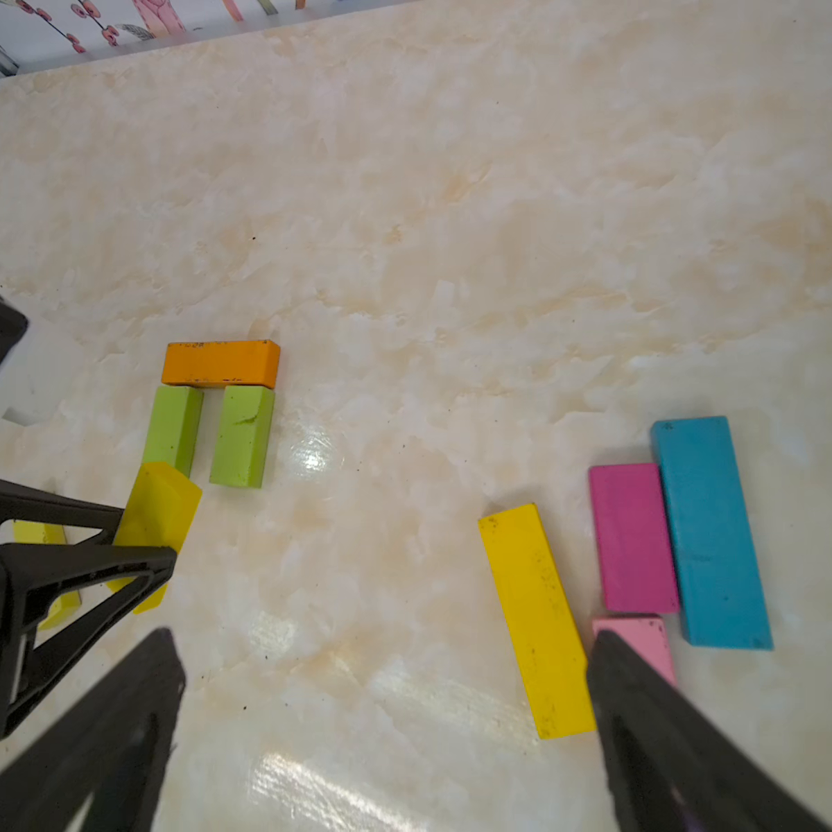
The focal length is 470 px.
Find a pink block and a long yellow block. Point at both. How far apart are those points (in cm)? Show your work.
Pink block: at (638, 576), depth ≈ 20.9 cm
Long yellow block: at (550, 651), depth ≈ 21.2 cm
Difference across the image ≈ 5.0 cm
Depth difference = 21.2 − 20.9 = 0.3 cm
Straight-line distance = √(difference across the image² + depth difference²) = √(5.0² + 0.3²) = 5.0 cm
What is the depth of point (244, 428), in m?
0.300
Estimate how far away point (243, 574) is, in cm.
29.0
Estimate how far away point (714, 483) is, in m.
0.208
